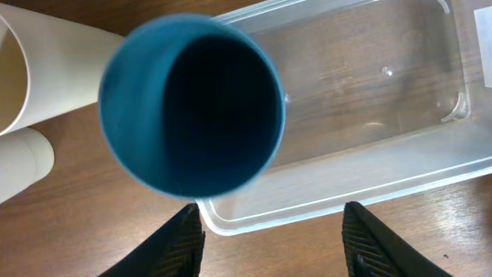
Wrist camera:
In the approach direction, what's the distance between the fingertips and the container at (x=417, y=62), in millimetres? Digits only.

254

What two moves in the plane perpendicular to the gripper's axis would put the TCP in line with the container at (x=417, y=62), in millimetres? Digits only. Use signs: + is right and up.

[160, -23]

